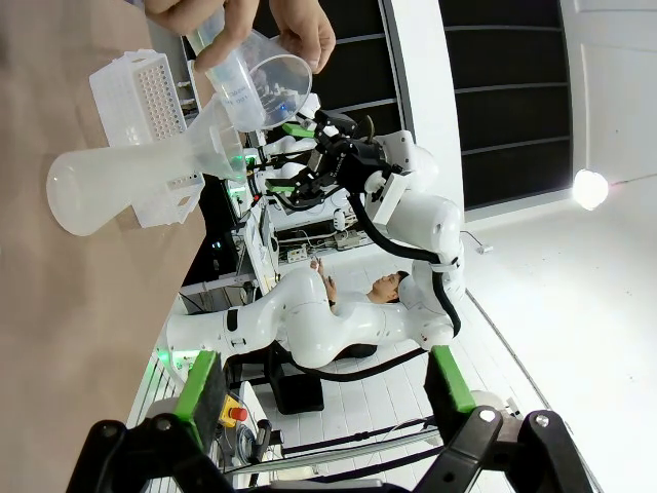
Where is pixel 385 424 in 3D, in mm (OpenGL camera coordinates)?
(444, -1294, -2584)

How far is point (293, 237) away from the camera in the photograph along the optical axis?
516.9cm

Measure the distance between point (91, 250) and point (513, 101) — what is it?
5343 mm

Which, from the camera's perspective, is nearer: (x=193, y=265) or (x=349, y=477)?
(x=349, y=477)

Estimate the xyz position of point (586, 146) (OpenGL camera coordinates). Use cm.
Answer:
(394.7, 161.9, -451.4)

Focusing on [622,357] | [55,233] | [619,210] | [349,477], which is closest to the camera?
[55,233]

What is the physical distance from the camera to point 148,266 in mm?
556

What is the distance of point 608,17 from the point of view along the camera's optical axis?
3.060 m

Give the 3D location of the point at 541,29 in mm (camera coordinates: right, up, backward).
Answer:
(3013, 3136, -3918)

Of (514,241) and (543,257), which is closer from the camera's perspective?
(543,257)

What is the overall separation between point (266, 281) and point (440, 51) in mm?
3670

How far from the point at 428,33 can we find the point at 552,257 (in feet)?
10.066

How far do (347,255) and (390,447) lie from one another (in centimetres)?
413.4

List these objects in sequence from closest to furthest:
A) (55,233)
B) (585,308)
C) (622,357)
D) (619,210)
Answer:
(55,233) < (622,357) < (585,308) < (619,210)

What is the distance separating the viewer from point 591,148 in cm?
441.6

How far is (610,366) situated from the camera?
2.376 meters

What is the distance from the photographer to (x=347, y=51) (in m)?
4.132

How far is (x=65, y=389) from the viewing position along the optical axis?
0.290m

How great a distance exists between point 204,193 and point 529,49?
477.9 centimetres

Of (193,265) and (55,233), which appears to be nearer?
(55,233)

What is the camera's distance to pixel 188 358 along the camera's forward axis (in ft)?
2.640

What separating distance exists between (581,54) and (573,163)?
1784 mm

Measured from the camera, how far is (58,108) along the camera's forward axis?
35.5 centimetres
